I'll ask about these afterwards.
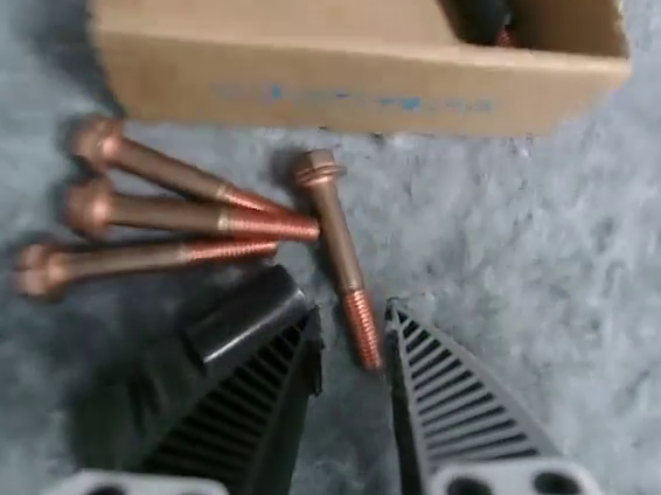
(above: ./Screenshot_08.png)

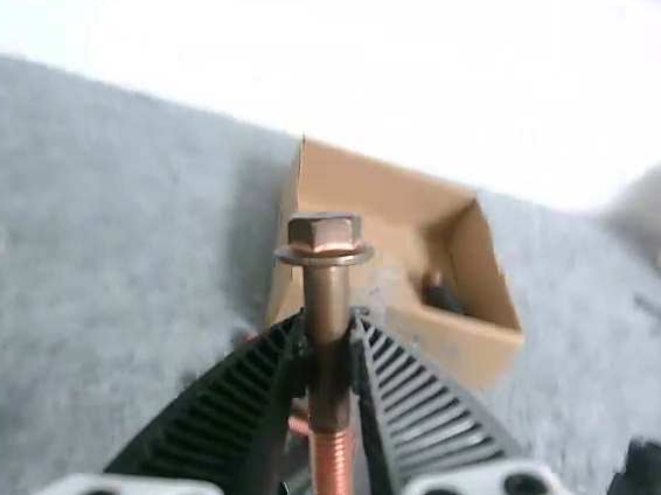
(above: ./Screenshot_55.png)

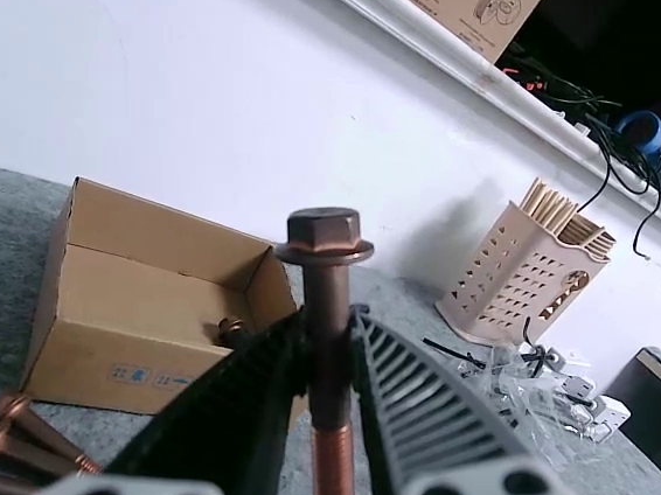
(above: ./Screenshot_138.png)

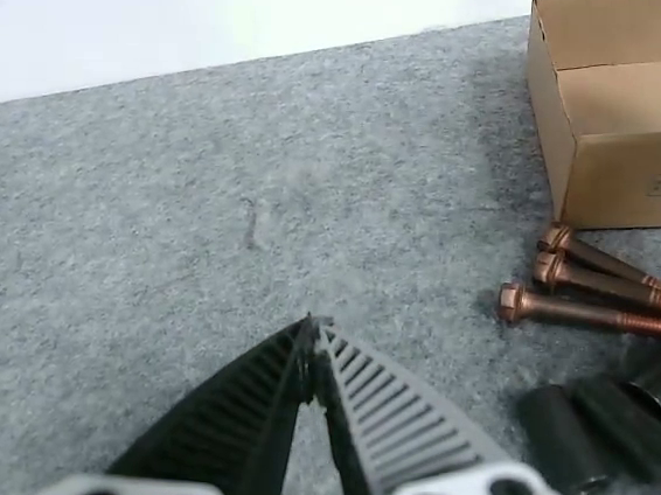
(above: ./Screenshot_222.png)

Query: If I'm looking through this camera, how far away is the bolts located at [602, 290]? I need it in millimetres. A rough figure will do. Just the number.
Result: 213
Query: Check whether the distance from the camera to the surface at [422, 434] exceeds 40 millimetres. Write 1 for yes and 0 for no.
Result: 1
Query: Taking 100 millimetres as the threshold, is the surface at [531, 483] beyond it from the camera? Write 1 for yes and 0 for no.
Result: 0
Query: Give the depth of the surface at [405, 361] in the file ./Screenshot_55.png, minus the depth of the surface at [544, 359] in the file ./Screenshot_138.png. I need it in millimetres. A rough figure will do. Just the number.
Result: -446
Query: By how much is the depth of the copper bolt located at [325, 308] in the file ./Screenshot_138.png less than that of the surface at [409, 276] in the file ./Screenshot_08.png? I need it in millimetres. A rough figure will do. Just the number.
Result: 68
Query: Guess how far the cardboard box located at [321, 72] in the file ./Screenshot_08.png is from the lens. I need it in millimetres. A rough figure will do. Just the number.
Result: 147
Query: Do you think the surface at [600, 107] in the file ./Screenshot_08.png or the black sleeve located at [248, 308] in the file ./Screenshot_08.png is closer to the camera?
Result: black sleeve located at [248, 308] in the file ./Screenshot_08.png
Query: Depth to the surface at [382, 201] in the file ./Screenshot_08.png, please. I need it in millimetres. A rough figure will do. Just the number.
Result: 187
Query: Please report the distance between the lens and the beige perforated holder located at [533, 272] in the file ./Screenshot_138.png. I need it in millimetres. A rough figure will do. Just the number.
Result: 593
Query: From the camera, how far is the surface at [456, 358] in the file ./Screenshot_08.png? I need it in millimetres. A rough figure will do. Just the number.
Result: 100
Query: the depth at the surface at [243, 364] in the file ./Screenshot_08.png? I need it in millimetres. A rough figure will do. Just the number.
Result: 111
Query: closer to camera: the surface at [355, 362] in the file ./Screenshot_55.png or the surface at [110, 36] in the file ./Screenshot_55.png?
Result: surface at [355, 362] in the file ./Screenshot_55.png
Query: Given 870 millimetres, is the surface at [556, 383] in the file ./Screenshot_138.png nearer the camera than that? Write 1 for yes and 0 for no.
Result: 1
